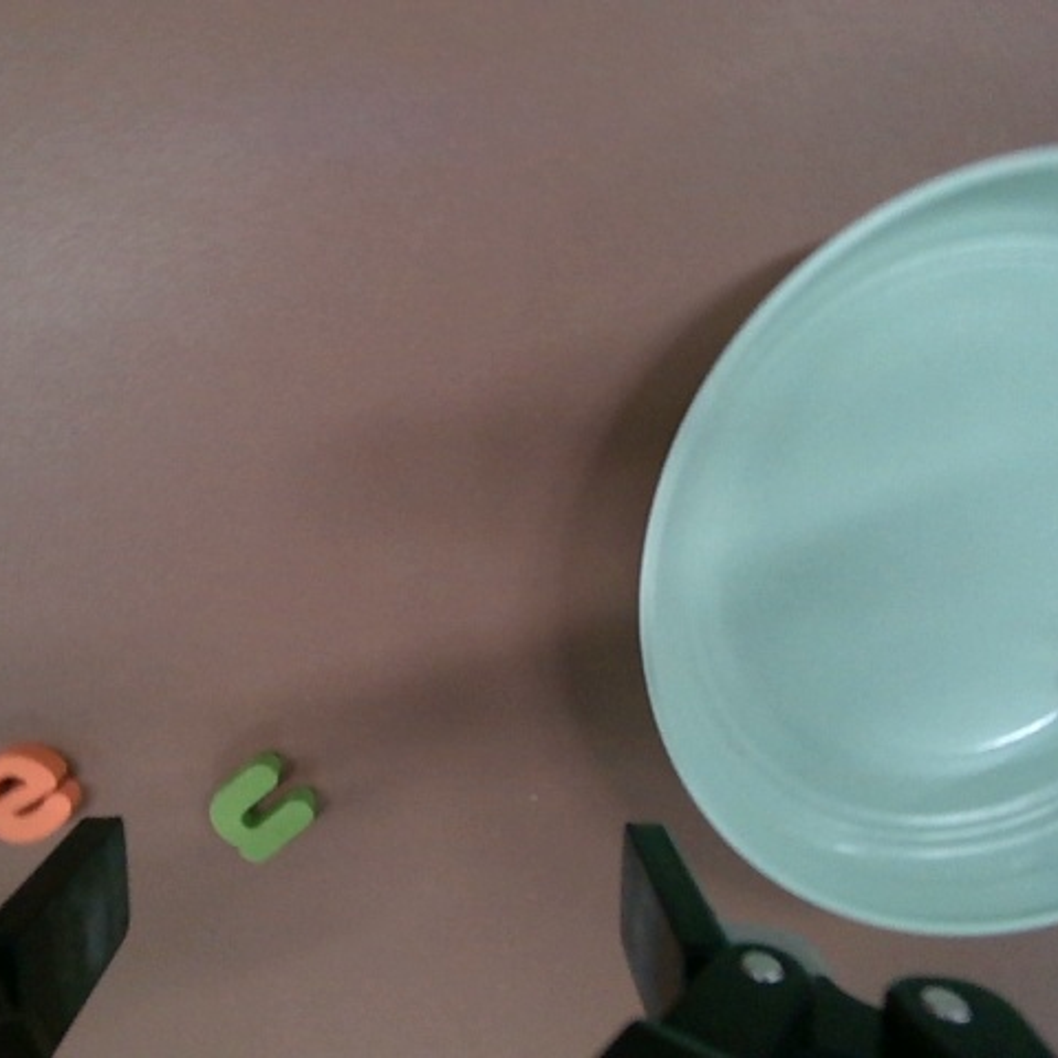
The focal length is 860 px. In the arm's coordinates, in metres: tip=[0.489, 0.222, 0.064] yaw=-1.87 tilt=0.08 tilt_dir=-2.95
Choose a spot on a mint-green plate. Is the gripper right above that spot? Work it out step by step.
Mint-green plate: at (895, 505)
Where the gripper would land: (385, 703)
Error right in the image ≈ 0.136 m
Error up in the image ≈ 0.052 m
Image right, in the arm's axes = (cos(yaw), sin(yaw)) = (cos(-1.87), sin(-1.87)) = (-0.295, -0.956)
Image up, in the arm's axes = (-sin(yaw), cos(yaw)) = (0.956, -0.295)
Move = error right * image right + error up * image up = 0.136 * (-0.295, -0.956) + 0.052 * (0.956, -0.295) = (0.010, -0.145) m
New position = tip + move = (0.489, 0.222) + (0.010, -0.145) = (0.499, 0.077) m
Distance to move = sqrt(0.010^2 + (-0.145)^2) = 0.145 m
Lined up (within 0.02 m)? 0.145 >= 0.02, so no
